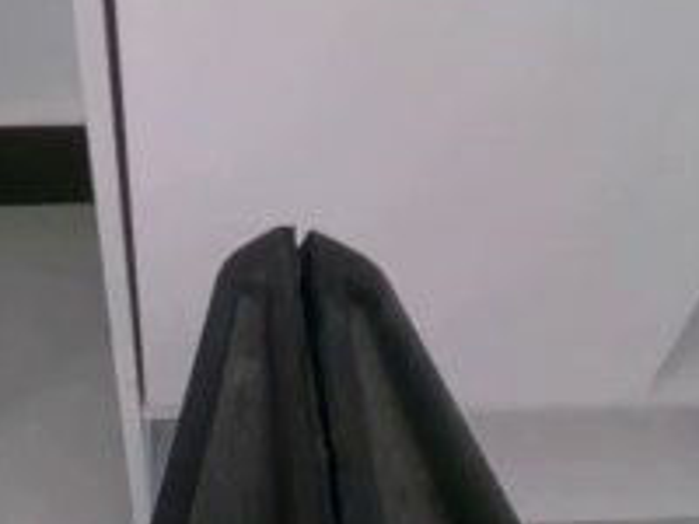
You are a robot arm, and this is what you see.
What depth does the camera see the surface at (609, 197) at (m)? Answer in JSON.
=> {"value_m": 0.52}
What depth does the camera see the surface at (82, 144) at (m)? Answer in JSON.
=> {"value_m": 0.85}
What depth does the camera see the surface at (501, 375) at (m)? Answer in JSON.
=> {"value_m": 0.62}
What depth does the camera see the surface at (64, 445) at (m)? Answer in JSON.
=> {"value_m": 0.76}
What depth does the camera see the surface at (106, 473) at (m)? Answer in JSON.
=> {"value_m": 0.75}
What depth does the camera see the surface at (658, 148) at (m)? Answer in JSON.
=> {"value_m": 0.50}
